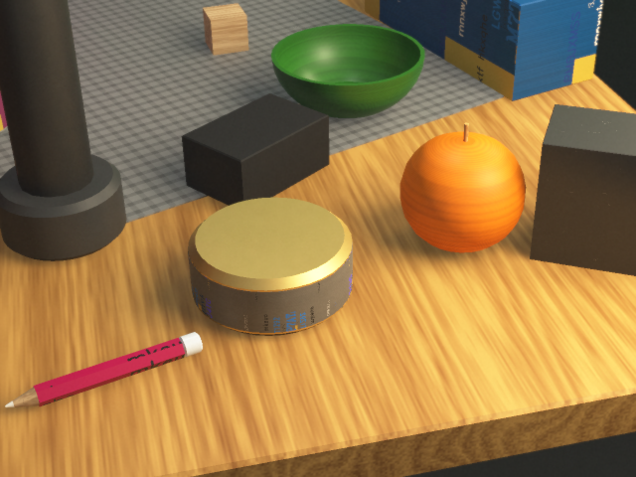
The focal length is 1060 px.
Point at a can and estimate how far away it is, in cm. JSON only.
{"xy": [270, 265], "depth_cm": 52.3}
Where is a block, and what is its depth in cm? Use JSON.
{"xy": [226, 29], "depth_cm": 81.9}
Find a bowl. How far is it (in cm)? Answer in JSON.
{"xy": [348, 65], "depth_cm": 77.6}
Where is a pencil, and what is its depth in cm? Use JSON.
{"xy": [109, 372], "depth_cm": 49.9}
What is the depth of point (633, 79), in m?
2.409
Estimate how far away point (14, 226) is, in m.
0.580
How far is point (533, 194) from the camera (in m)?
0.644
